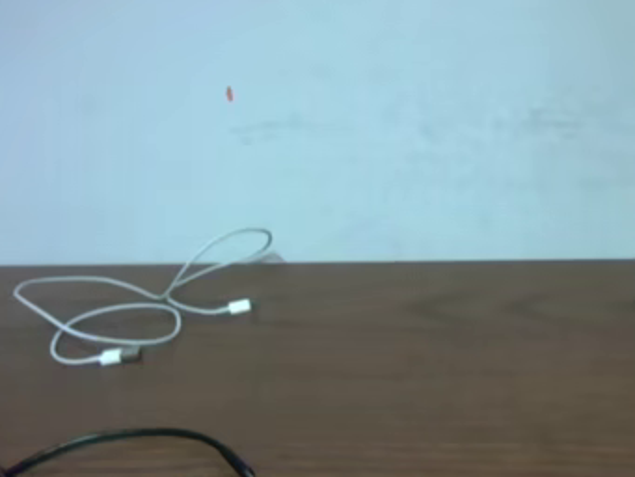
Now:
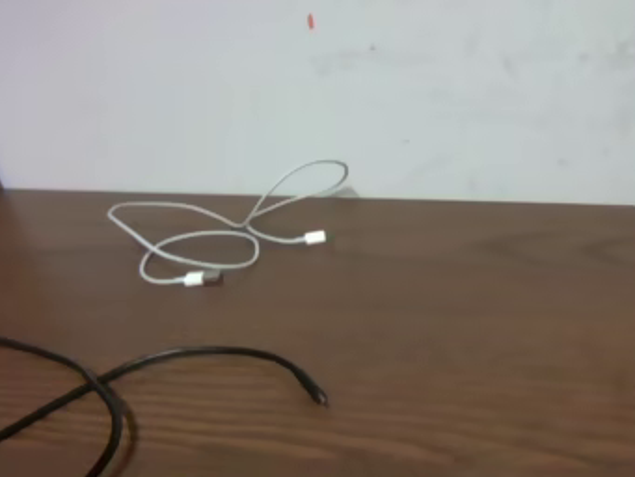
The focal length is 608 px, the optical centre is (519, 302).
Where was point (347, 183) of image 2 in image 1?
[271, 249]
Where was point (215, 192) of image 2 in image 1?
[133, 262]
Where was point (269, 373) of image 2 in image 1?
[193, 453]
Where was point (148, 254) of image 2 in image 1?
[58, 333]
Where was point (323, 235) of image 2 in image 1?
[247, 304]
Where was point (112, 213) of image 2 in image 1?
[18, 291]
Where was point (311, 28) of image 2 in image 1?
[229, 101]
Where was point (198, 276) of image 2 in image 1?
[115, 354]
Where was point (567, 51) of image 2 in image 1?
[483, 118]
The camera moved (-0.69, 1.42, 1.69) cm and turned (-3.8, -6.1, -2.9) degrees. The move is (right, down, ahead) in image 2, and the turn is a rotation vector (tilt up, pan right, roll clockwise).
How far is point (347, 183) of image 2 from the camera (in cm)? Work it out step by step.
In image 1: (271, 249)
Lens distortion: small
With the camera's turn undone = (271, 249) rotated by (3.8, 6.1, 2.9) degrees = (346, 200)
Shift in y = 200 - 183 = 17 px
Pixels from centre = 200 - 302 = -102 px
Depth = (focal length * move down - pixels from centre * move ahead) / shift = (608 * 1.42 - (-102) * 1.69) / 17 = (863.36 - (-172.38)) / 17 = 1035.74 / 17 = 60.9 cm
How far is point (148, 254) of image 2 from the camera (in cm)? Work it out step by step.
In image 1: (58, 333)
Lens distortion: too large to triangulate
Estimated depth ~ 50.4 cm
